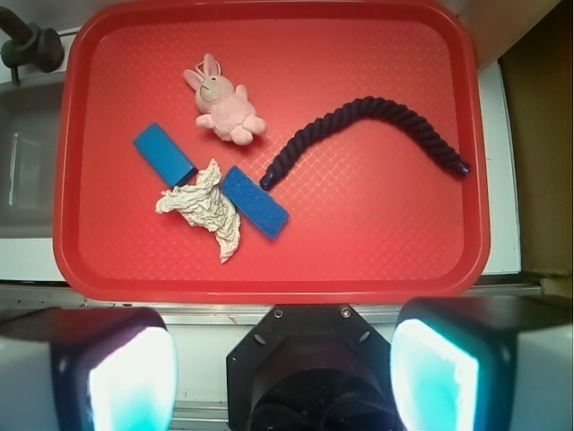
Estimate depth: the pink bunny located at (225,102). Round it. 11 in
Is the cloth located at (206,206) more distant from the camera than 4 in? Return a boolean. True
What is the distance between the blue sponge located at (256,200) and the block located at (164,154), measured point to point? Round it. 4 in
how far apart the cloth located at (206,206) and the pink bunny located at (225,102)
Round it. 4 in
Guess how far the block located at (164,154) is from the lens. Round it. 11 in
